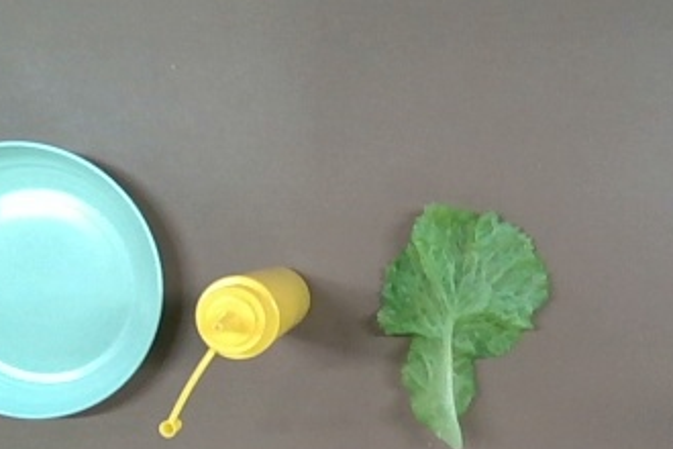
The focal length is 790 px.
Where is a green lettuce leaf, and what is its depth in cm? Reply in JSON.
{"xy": [463, 290], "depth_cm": 56.8}
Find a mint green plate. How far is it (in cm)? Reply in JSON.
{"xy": [25, 278], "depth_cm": 57.9}
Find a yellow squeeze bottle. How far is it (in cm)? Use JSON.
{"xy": [247, 311], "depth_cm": 43.7}
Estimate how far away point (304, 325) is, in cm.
59.1
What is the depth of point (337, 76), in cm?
56.3
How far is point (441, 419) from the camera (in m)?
0.569
